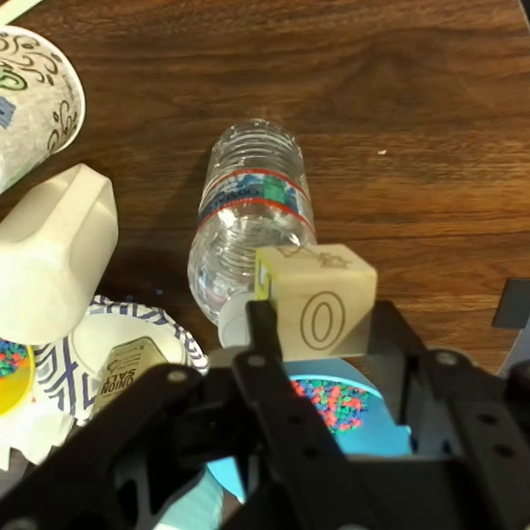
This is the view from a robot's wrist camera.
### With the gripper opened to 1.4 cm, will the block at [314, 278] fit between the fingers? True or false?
False

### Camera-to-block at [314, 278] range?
Its depth is about 15.6 cm.

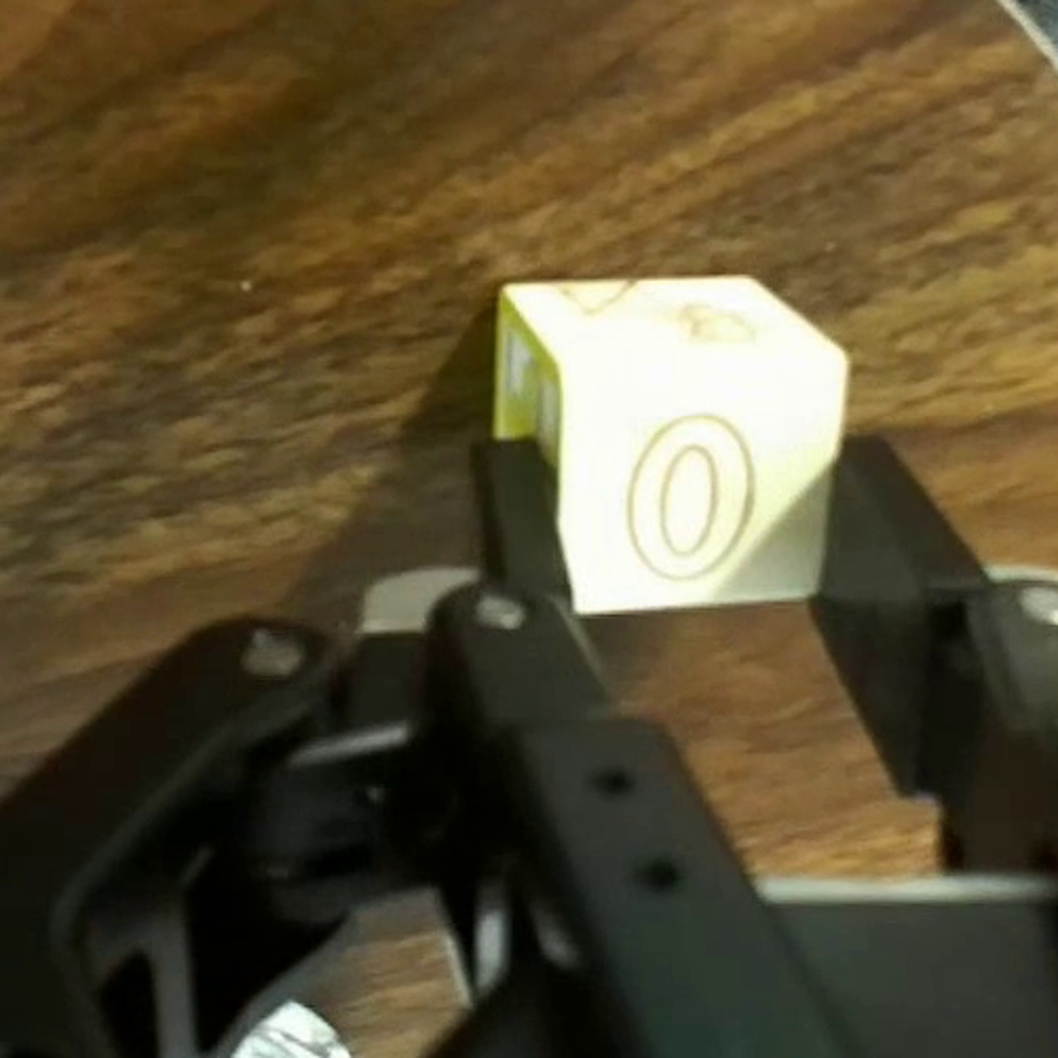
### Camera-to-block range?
Its depth is about 15.5 cm.

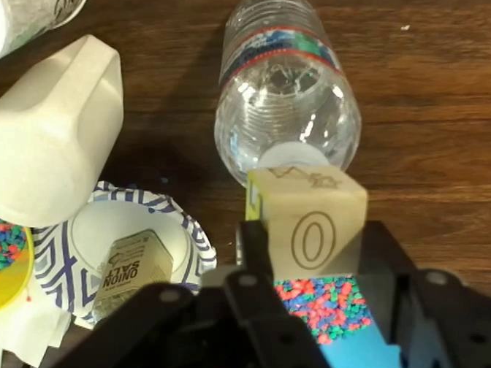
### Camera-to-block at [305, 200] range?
Its depth is about 15.5 cm.

